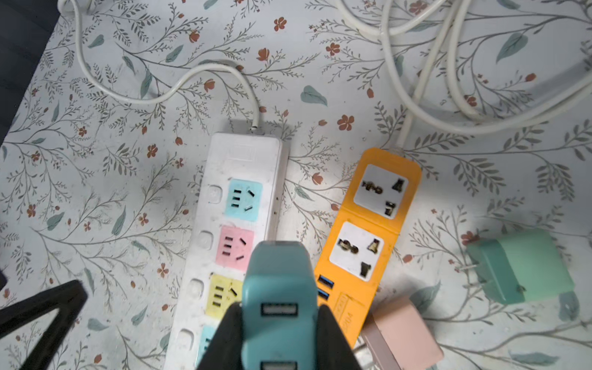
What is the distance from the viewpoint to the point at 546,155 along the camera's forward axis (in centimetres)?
21.7

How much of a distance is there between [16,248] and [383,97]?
0.508 m

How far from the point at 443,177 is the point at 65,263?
1.453 ft

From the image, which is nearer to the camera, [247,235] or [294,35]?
[247,235]

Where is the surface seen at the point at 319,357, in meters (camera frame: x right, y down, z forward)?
(0.007, 0.051, 0.081)

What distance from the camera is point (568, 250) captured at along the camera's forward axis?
0.205 meters

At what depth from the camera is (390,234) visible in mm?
204

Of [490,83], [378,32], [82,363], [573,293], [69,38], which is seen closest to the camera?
[573,293]

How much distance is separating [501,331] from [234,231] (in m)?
0.226

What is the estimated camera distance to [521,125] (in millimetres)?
218

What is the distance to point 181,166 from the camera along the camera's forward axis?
292 mm

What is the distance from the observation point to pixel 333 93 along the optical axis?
26.5 centimetres

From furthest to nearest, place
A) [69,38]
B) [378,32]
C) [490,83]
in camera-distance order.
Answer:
1. [69,38]
2. [378,32]
3. [490,83]

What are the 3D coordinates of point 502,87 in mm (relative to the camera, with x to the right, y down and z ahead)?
(183, -82, 232)

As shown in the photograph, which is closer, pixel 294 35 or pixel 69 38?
pixel 294 35

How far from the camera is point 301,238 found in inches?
9.82

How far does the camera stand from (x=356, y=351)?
224 mm

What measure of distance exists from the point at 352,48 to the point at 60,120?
1.377 ft

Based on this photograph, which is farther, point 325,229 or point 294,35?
point 294,35

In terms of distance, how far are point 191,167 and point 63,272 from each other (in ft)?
0.697

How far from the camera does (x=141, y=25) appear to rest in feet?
1.124

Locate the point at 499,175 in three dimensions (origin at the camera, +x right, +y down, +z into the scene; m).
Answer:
(0.172, -0.008, 0.222)

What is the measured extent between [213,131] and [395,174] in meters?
0.202
